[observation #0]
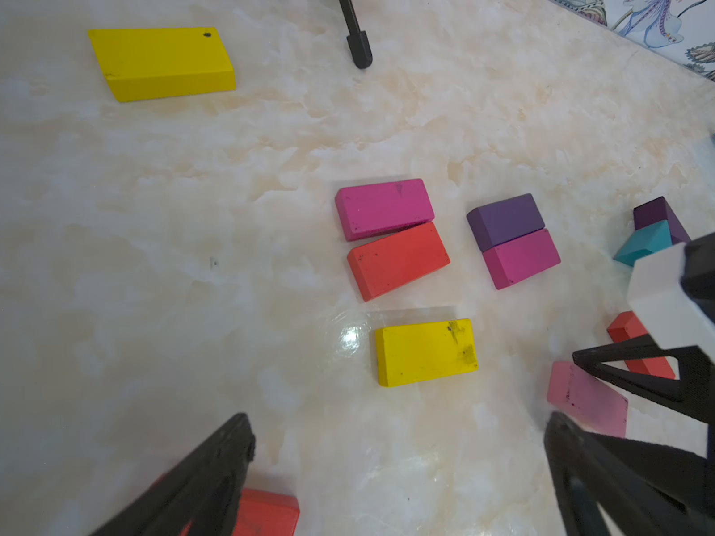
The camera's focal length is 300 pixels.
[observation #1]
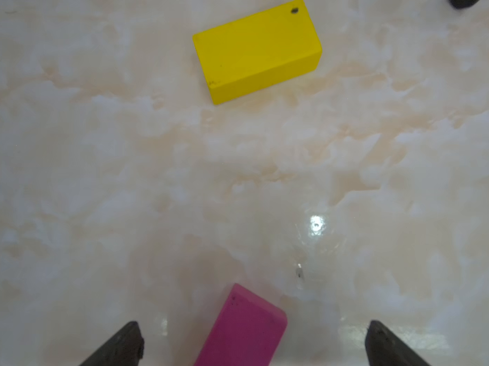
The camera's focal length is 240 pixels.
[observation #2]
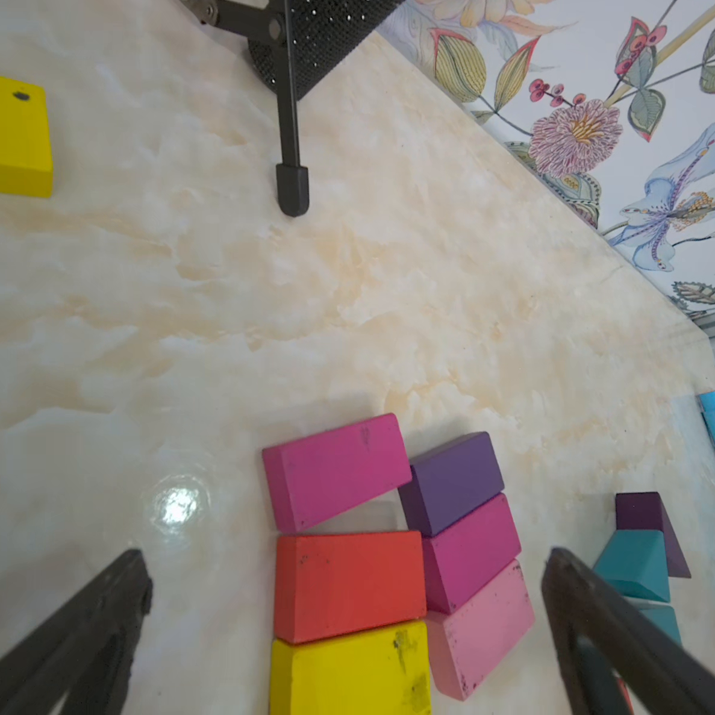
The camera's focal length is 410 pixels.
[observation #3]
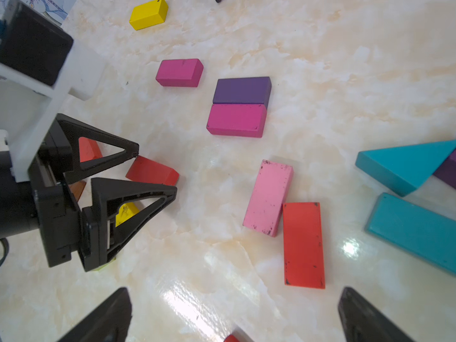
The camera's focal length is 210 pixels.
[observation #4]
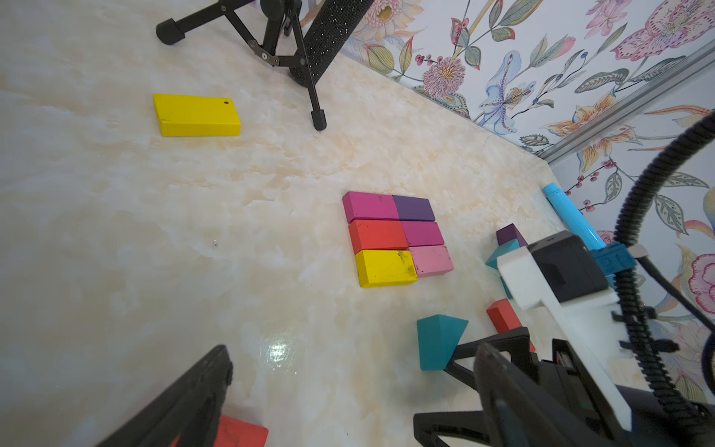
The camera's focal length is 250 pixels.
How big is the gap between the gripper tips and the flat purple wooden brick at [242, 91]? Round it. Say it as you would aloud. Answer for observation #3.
nineteen centimetres

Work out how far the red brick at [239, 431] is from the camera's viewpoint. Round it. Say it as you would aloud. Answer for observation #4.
fourteen centimetres

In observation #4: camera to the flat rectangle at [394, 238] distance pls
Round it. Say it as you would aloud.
twenty-six centimetres

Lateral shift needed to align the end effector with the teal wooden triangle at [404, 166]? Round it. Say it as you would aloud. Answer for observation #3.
right: eleven centimetres

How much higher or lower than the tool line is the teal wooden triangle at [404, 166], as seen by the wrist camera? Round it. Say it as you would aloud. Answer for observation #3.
up: three centimetres

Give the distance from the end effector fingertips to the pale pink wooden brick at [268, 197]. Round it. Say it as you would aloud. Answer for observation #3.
eleven centimetres

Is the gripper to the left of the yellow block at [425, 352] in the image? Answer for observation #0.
yep

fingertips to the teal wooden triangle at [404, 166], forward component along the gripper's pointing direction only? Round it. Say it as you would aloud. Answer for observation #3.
seven centimetres

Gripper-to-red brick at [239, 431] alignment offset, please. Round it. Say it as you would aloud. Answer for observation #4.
left: six centimetres and down: seven centimetres

